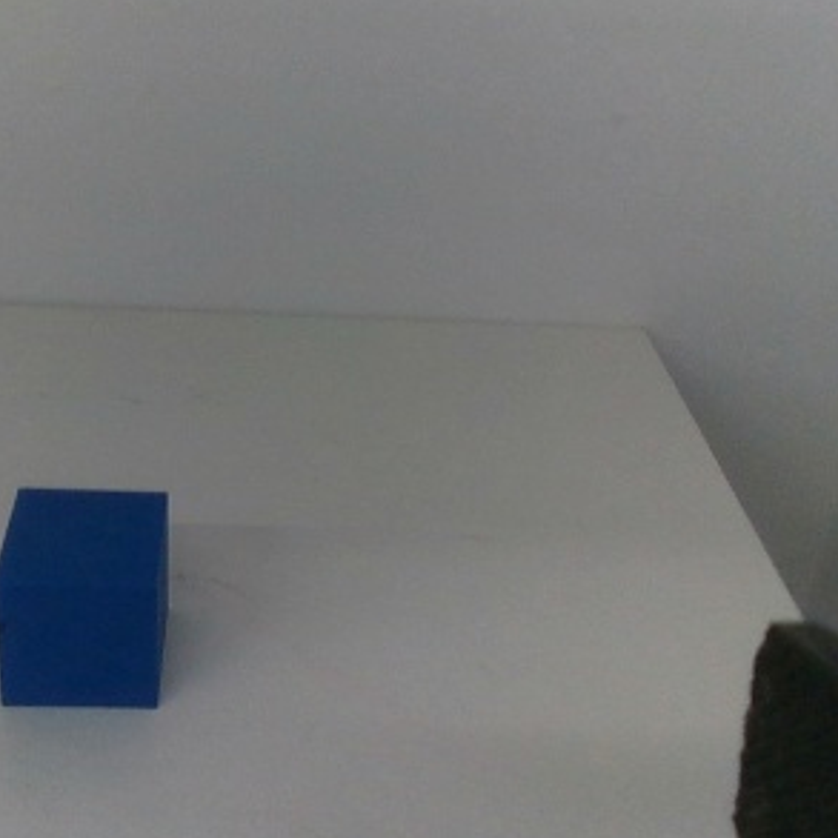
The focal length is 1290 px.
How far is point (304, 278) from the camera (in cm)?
67.1
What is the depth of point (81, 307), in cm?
67.9
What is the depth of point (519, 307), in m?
0.679
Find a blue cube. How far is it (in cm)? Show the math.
Location: (78, 576)
Opposite edges: (77, 703), (82, 489)
Size in pixels = sqrt((82 - 77)^2 + (703 - 489)^2) = 214 px
True size: about 6.9 cm
Depth = focal length * true size / size in pixels = 1290 * 6.9 / 214 = 41.6 cm
